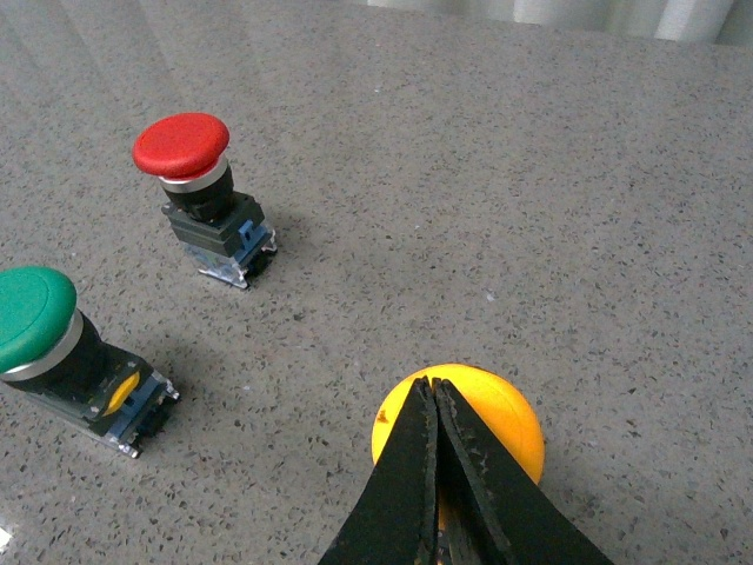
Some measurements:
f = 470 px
Question: the red button located at <179, 147> how wide
Use cm. Roughly is fine. Say it as you would aloud.
Answer: four centimetres

Question: Identify whichever of the red button located at <179, 147> and the green button located at <38, 294> lies farther from the camera.
Answer: the red button

